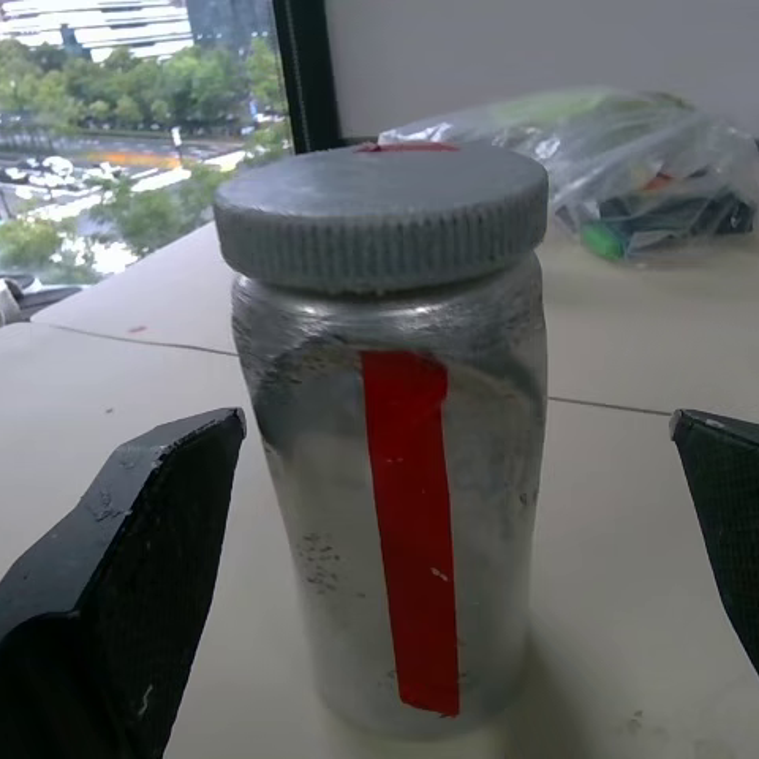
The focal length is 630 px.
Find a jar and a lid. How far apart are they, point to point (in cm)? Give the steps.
Jar: pixel (389, 492), depth ≈ 9.4 cm
Lid: pixel (380, 214), depth ≈ 7.4 cm
Offset across the image ≈ 3.7 cm
Depth offset = 9.4 − 7.4 = 2.0 cm
Total distance = √(offset across the image² + depth offset²) = √(3.7² + 2.0²) = 4.2 cm
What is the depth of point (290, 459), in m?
0.094
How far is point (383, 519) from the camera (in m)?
0.097
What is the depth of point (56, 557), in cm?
6.1
